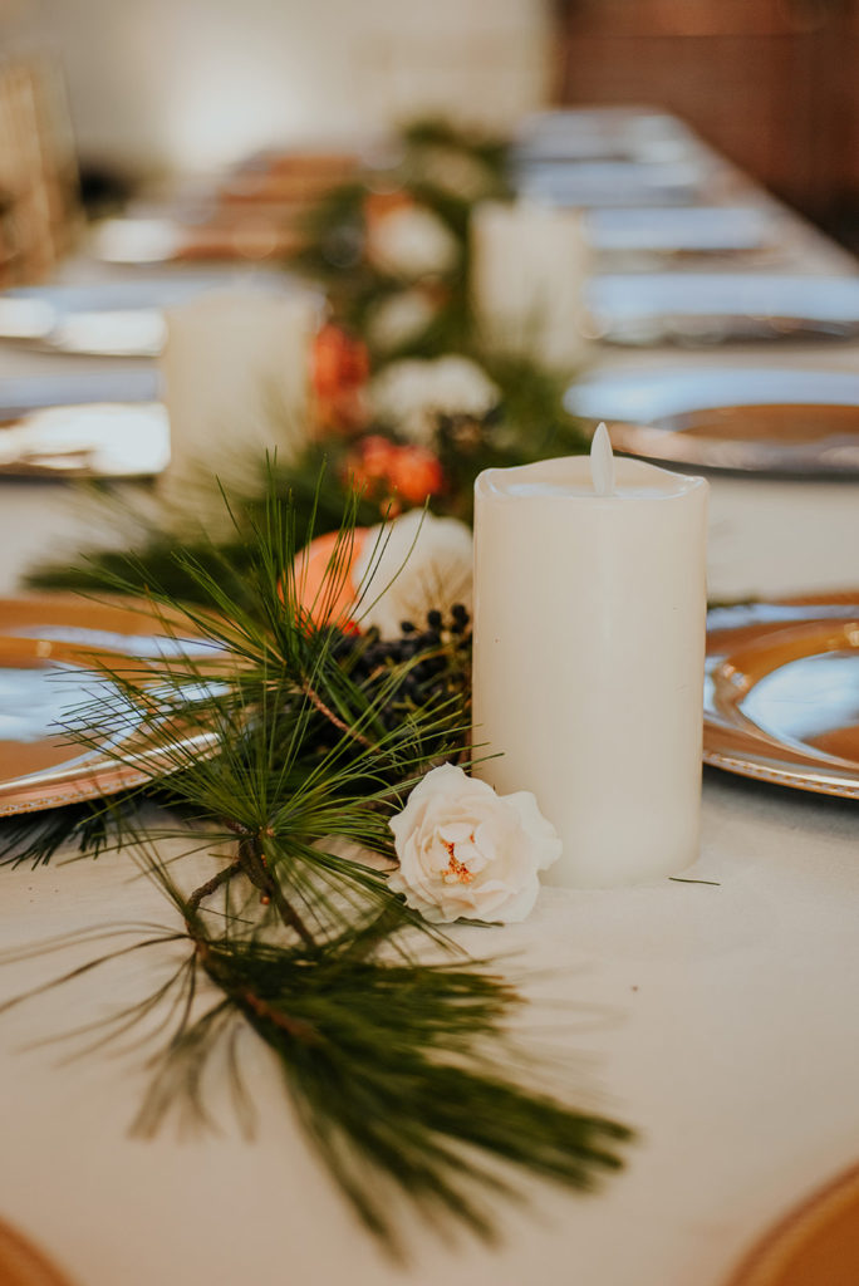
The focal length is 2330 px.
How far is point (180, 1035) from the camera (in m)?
0.75
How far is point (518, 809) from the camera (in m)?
0.81
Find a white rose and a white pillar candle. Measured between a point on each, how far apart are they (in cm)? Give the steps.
White rose: at (470, 849), depth ≈ 80.2 cm
White pillar candle: at (593, 658), depth ≈ 83.0 cm
Offset in the image plane ≈ 7.9 cm
Depth offset = 83.0 − 80.2 = 2.8 cm
Distance = √(offset in the image plane² + depth offset²) = √(7.9² + 2.8²) = 8.4 cm
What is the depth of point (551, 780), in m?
0.84
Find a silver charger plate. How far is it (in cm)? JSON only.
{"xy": [612, 181], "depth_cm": 344.0}
